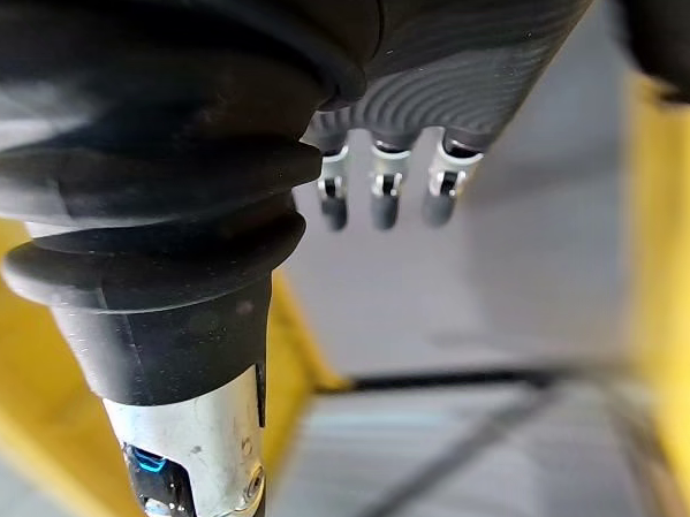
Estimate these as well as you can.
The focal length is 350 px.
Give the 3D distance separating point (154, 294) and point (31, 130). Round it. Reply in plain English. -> Best guess: 0.03 m.
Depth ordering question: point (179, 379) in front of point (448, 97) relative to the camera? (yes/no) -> yes
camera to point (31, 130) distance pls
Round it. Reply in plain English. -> I'd say 0.05 m.
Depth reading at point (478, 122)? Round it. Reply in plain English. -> 0.10 m or so.
